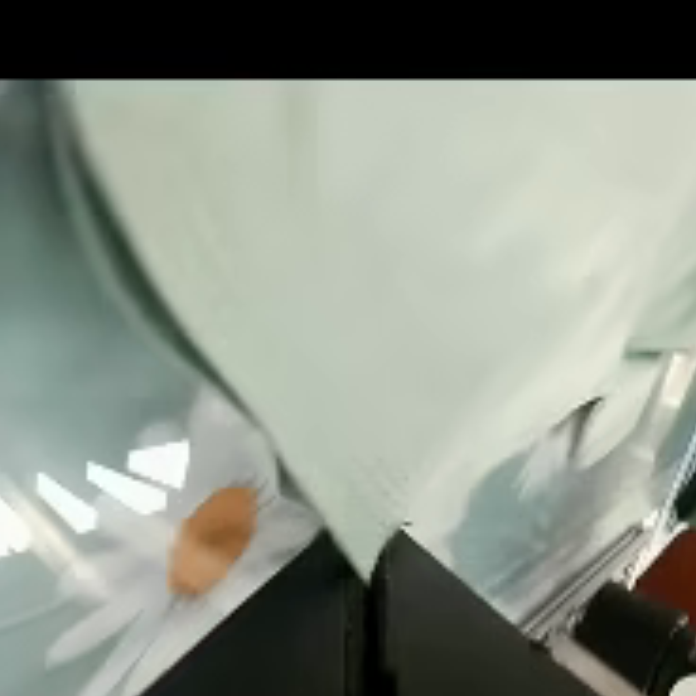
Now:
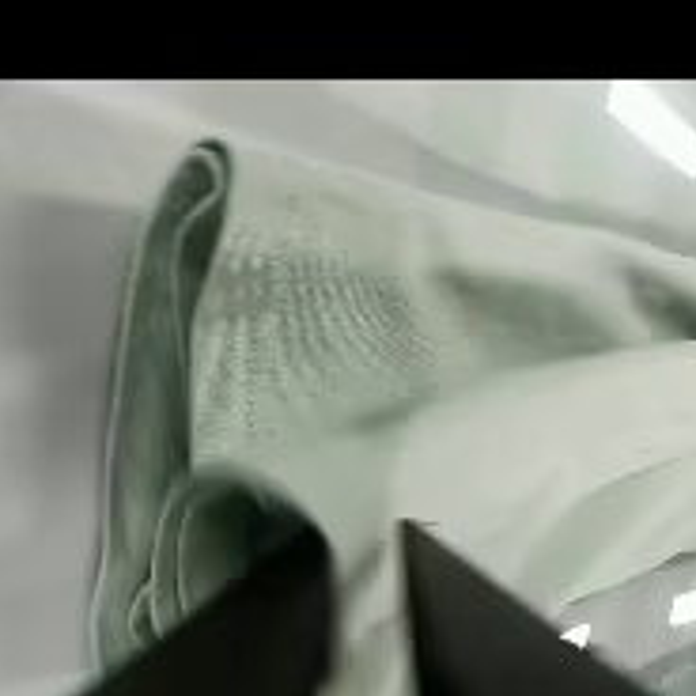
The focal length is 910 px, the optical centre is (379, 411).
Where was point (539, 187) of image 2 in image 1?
out of view
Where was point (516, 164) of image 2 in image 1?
out of view
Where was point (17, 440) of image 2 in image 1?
out of view
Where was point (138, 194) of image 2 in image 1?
out of view
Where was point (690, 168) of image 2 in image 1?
out of view
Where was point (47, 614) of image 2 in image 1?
out of view
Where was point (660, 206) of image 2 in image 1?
out of view
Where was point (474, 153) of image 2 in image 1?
out of view
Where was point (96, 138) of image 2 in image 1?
out of view
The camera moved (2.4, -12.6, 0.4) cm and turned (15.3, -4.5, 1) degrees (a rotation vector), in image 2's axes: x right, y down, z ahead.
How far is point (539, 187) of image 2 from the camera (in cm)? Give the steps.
Match in image 1: out of view, so can't triangulate
Depth ≈ 30.3 cm
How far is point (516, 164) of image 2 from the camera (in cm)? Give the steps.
Match in image 1: out of view, so can't triangulate
Depth ≈ 29.0 cm
